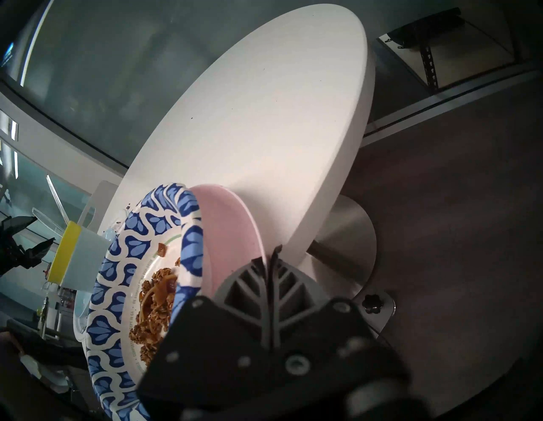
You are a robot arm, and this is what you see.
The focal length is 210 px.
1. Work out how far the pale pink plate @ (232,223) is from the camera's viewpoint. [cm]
Estimated at 15.9cm.
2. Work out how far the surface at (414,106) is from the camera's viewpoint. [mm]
Roughly 900mm.
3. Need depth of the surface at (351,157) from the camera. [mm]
145mm or so.
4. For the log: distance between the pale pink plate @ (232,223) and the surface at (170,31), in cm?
About 92.6cm.
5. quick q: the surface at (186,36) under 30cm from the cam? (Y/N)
N.
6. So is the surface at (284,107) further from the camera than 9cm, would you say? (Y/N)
Y.
